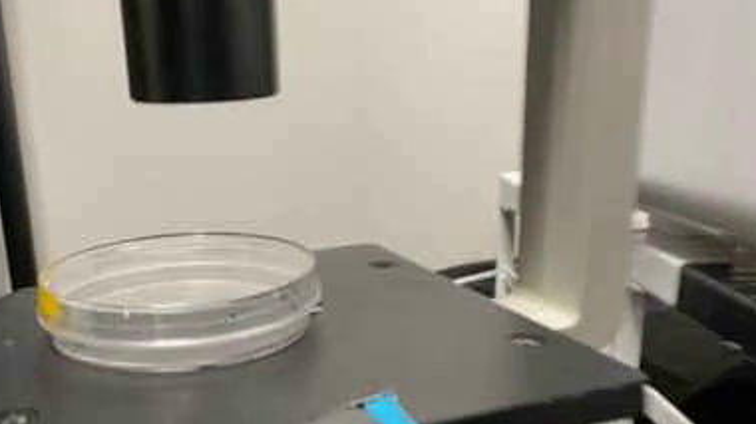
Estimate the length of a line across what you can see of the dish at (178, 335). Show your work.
Actual span ≈ 9.1 cm
Opposite edges: (36, 311), (320, 293)
Apparent span = √((320 - 36)² + (311 - 293)²) = 285 px
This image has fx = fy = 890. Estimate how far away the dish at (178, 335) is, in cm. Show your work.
Depth = focal length · actual span / apparent span = 890 · 9.1 / 285 = 28.4 cm
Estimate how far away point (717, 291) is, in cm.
40.0
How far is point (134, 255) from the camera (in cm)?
30.2
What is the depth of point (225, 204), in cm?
92.4
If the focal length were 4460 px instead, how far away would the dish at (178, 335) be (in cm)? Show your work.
Depth = focal length · actual span / apparent span = 4460 · 9.1 / 285 = 142.4 cm
